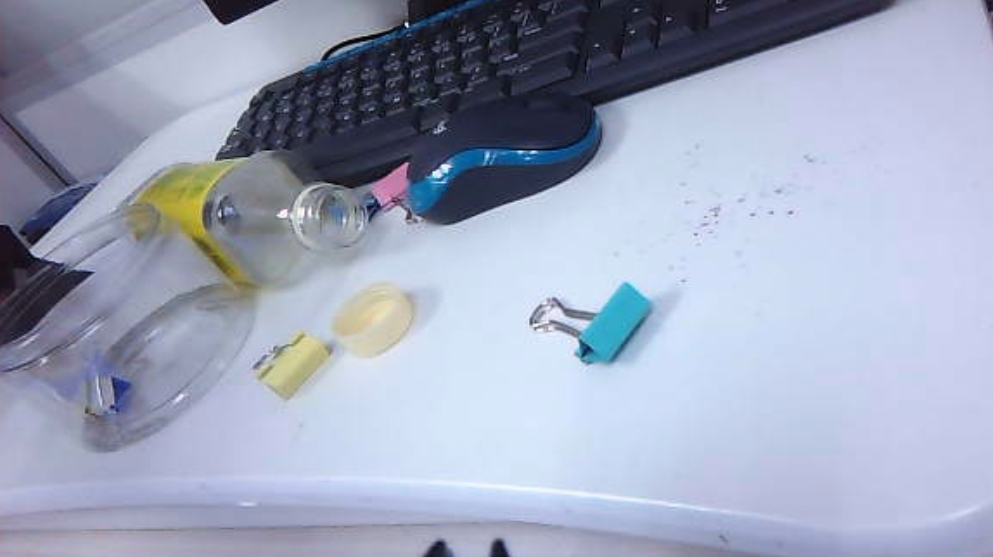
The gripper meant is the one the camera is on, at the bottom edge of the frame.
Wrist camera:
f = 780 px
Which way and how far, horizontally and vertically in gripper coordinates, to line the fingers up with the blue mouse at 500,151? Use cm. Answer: Left 1.7 centimetres, down 6.2 centimetres
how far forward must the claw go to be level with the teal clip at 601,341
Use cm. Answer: About 13.0 centimetres
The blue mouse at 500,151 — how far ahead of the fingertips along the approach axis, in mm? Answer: About 250 millimetres
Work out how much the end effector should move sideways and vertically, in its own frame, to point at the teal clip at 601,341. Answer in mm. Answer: Right 23 millimetres, down 71 millimetres
